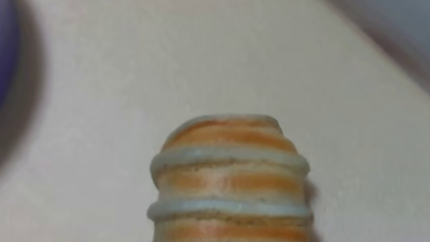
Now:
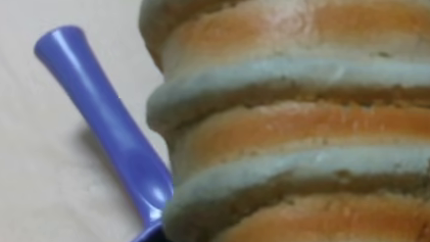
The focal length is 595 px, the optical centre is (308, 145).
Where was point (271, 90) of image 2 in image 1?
moved
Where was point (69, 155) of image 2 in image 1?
out of view
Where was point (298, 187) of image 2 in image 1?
moved
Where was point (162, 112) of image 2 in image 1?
moved
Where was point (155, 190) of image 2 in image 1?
out of view
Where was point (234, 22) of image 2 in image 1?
moved
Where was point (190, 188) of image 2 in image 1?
moved
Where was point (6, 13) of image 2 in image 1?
out of view
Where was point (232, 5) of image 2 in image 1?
moved
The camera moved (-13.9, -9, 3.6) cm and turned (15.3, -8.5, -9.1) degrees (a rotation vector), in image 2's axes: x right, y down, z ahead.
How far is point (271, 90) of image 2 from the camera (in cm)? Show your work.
In image 1: it moved, so can't triangulate
Depth ≈ 8.2 cm
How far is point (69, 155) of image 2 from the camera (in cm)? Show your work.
In image 1: out of view, so can't triangulate
Depth ≈ 29.1 cm
